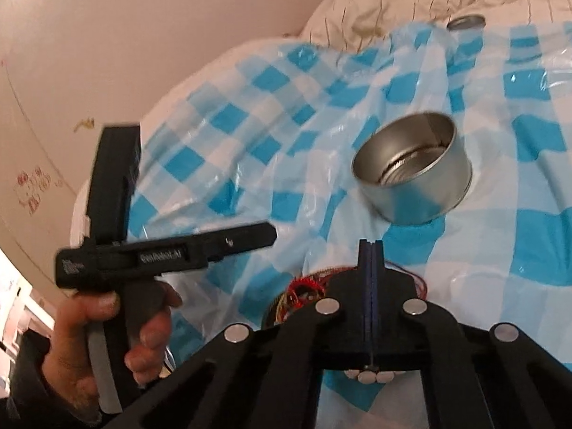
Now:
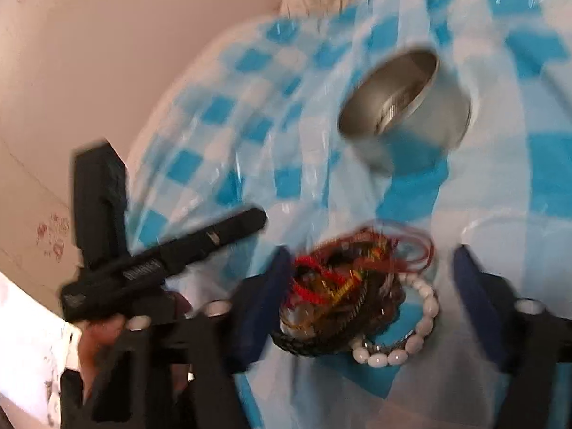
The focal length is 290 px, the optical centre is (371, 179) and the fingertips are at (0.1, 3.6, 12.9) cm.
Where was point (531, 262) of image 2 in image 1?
[506, 312]
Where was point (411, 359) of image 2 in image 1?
[396, 380]
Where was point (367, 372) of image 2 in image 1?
[353, 387]
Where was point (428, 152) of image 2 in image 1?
[429, 208]
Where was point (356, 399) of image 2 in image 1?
[341, 409]
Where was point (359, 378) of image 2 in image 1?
[345, 392]
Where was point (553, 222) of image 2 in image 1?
[528, 283]
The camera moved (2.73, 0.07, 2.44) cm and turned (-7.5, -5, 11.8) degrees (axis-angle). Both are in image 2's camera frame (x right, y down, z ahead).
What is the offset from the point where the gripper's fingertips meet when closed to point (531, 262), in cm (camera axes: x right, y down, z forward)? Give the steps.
Match in image 1: (506, 312)
Lens distortion: too large to triangulate
Estimated depth ≈ 11.6 cm
Right of the camera ≈ 7.4 cm
Down from the camera ≈ 3.9 cm
From the fingertips = (right, down, depth) - fingertips = (7.4, 3.9, 11.6) - (0.1, 3.6, 12.9) = (7.3, 0.3, -1.3) cm
Between the fingers? no
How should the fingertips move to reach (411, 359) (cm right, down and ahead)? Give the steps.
Match in image 1: (396, 380)
Lens distortion: too large to triangulate
Estimated depth ≈ 12.1 cm
Right of the camera ≈ 2.0 cm
Down from the camera ≈ 8.8 cm
From the fingertips = (right, down, depth) - fingertips = (2.0, 8.8, 12.1) - (0.1, 3.6, 12.9) = (1.9, 5.2, -0.8) cm
Between the fingers? no
